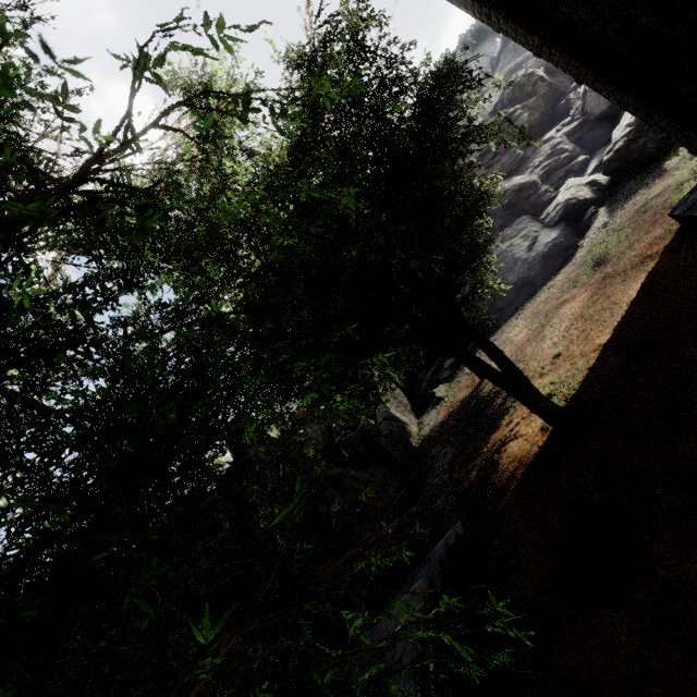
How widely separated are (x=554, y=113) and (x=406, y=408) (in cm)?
2259

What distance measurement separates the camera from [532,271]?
62.7 ft

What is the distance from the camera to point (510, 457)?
986 cm

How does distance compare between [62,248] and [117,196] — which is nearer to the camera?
[117,196]

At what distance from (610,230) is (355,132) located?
14949mm

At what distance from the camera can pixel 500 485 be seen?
9281mm

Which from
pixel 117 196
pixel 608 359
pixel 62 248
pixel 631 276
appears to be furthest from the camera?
pixel 631 276

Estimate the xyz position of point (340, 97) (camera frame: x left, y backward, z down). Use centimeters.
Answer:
(3, -107, -77)

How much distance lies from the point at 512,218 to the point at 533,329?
10512 millimetres

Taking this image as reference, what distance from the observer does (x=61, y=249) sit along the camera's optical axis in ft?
10.5

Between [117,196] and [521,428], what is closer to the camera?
[117,196]

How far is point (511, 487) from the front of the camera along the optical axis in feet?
29.2

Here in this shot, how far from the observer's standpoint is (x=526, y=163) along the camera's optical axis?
22.6m

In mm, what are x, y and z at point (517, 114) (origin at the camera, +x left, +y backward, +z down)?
(-11435, -23531, -15773)

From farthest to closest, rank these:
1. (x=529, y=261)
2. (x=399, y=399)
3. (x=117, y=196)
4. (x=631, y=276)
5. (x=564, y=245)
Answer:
(x=399, y=399), (x=529, y=261), (x=564, y=245), (x=631, y=276), (x=117, y=196)

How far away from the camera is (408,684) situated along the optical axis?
5250 mm

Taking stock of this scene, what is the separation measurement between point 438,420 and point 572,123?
2054 cm

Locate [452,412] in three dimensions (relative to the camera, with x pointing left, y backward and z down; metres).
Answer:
(-5.06, -16.95, 3.10)

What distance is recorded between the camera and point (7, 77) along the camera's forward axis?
466 millimetres

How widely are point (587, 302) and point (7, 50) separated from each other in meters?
15.0

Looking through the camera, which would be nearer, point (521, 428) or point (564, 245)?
point (521, 428)

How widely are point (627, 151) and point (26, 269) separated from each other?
22.5 metres

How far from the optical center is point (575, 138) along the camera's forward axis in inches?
849
